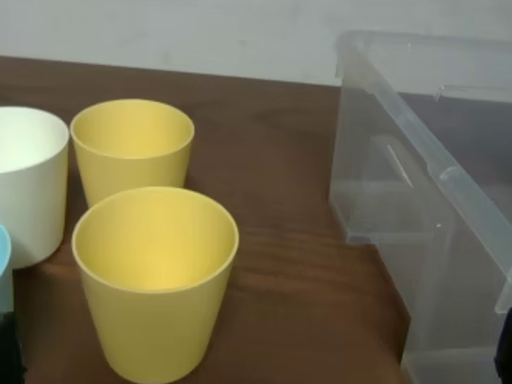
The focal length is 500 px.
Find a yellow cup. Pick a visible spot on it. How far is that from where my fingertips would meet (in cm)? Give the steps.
Where the fingertips would meet: pixel (245, 335), depth ≈ 9.5 cm
Yellow cup: pixel (156, 236), depth ≈ 27.3 cm
Ahead = object depth − fingertip depth = 27.3 − 9.5 = 17.8 cm
Right of the fingertips ≈ -5.0 cm
Down from the fingertips ≈ 0.9 cm
Straight-line distance = √(ahead² + right² + down²) = √(17.8² + (-5.0)² + 0.9²) = 18.5 cm
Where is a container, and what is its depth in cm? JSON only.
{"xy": [464, 110], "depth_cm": 40.8}
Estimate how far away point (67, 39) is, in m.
0.58
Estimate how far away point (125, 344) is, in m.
0.24
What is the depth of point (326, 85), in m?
0.62
